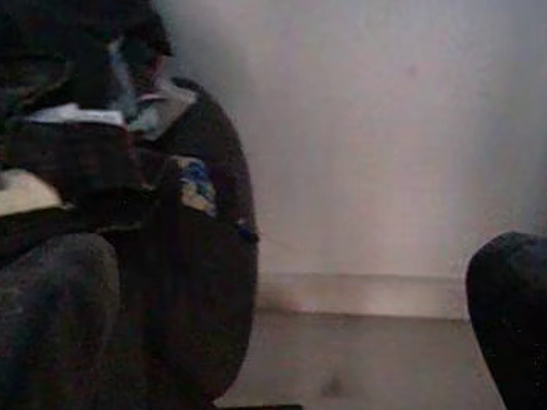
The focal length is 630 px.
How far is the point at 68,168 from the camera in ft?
1.301

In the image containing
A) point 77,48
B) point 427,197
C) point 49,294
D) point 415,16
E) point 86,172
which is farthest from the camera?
point 427,197

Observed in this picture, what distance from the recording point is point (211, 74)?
0.836 meters

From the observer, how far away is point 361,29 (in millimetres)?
774

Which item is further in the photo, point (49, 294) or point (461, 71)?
point (461, 71)

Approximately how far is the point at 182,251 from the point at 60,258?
38.6 centimetres

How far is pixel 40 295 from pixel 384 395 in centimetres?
91.7

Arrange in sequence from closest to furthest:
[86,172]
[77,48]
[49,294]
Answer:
[49,294] → [86,172] → [77,48]

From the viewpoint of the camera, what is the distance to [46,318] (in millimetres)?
71

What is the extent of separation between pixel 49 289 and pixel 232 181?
0.512m

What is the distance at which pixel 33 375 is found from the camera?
0.213 feet

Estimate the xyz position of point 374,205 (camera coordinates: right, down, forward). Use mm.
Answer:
(150, 2, 939)

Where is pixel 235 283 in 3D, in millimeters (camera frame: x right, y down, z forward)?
(-31, 65, 511)

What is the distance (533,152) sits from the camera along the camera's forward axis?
859 millimetres

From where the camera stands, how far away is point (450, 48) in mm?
779

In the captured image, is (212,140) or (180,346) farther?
(212,140)

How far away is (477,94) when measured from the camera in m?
0.814

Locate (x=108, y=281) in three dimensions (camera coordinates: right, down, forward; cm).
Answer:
(-2.6, 1.2, 9.7)

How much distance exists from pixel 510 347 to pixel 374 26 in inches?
28.67

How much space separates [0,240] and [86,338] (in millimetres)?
279

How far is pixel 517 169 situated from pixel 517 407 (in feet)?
2.786

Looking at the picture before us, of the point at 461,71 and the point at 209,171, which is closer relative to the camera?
the point at 209,171

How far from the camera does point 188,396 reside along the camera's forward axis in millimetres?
433
